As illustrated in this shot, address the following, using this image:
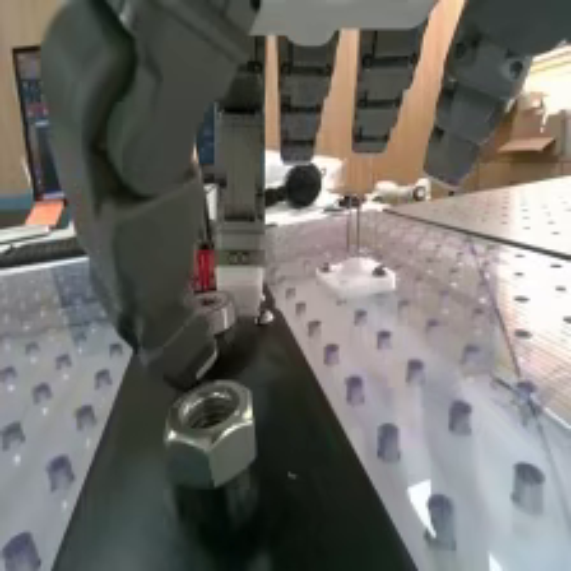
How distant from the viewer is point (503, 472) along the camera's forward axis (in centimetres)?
8.7

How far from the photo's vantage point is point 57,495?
0.323 ft

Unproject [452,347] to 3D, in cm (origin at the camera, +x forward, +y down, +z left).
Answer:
(13.9, 1.9, -6.5)

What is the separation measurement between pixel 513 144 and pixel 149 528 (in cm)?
317.8

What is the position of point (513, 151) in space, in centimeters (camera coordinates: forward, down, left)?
(252.1, -72.8, -163.4)

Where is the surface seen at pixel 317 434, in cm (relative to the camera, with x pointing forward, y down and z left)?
(9.3, 3.0, -0.8)

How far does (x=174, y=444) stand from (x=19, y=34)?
2973 millimetres

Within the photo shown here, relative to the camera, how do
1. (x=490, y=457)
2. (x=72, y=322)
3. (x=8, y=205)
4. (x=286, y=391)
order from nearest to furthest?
(x=490, y=457), (x=286, y=391), (x=72, y=322), (x=8, y=205)

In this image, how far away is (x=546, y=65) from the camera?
2.628 metres

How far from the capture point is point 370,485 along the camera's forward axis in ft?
0.254

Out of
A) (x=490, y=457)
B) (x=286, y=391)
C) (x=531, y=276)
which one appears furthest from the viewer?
(x=531, y=276)

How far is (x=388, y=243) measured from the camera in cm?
29.2

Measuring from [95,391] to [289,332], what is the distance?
8.2cm

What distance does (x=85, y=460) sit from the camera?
0.359 ft

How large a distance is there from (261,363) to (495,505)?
0.078m

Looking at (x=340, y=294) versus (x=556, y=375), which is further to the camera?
(x=340, y=294)

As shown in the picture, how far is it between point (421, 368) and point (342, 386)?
0.100 feet

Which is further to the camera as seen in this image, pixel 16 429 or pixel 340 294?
pixel 340 294

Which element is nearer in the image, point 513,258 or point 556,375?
point 556,375

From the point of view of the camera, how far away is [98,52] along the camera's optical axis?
0.061 metres

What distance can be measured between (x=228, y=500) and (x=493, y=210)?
1.257 feet

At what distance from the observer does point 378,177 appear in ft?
8.872

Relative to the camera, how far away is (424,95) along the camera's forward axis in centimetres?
269.7
